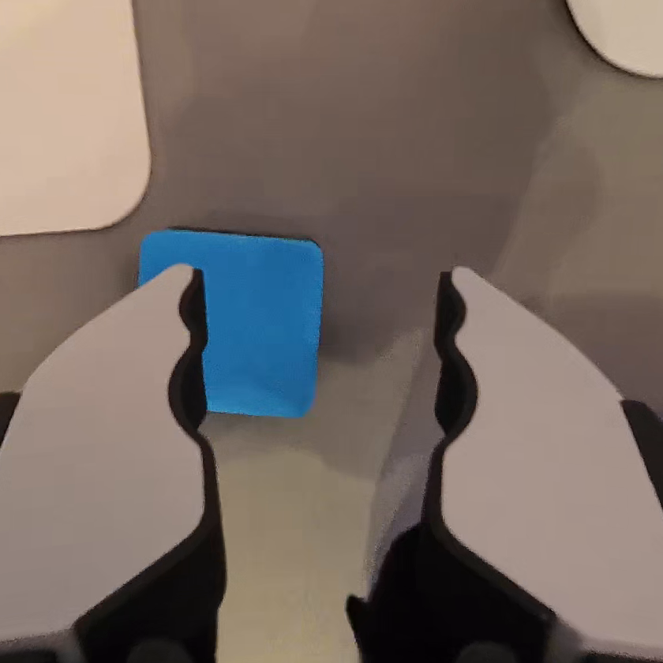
Find the distance between the blue eraser near <261, 328> and the camera.
17.7cm
How far does the point at <419, 54> lie from the point of view of this shot?
18.4cm
Camera distance of the point at <187, 391>?
9.8cm
Guess how far the point at <482, 602> is from the lens.
7.0cm
If I'm looking through this camera, how far away is the point at <607, 575>?
6.9cm
Tell me how far it is between the point at <607, 575> and the blue eraser near <261, 328>.
12.2cm
